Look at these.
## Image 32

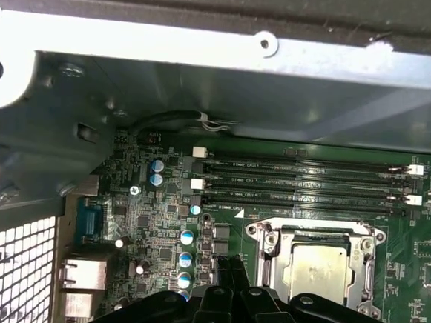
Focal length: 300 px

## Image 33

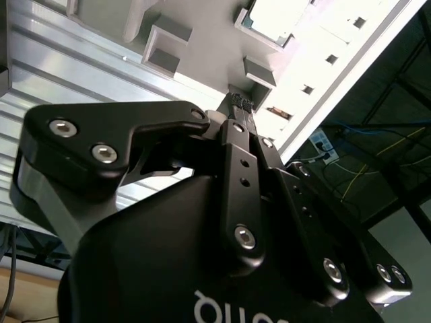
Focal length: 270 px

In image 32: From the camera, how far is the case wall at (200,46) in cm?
Approx. 5.6 centimeters
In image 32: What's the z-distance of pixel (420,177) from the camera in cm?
Approx. 22.0 centimeters
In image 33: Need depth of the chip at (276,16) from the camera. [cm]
Approx. 24.0 centimeters
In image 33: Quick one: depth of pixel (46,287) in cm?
Approx. 87.5 centimeters
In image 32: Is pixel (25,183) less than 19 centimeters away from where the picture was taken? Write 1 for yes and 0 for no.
1
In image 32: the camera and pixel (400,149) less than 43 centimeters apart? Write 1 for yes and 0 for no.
1
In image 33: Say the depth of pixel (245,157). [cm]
Approx. 10.7 centimeters
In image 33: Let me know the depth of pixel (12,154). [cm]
Approx. 37.7 centimeters
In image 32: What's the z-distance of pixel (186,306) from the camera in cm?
Approx. 9.8 centimeters
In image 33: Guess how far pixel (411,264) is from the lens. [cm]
Approx. 140.1 centimeters
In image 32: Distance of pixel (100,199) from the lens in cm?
Approx. 19.9 centimeters
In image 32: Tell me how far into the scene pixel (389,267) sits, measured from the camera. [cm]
Approx. 21.4 centimeters
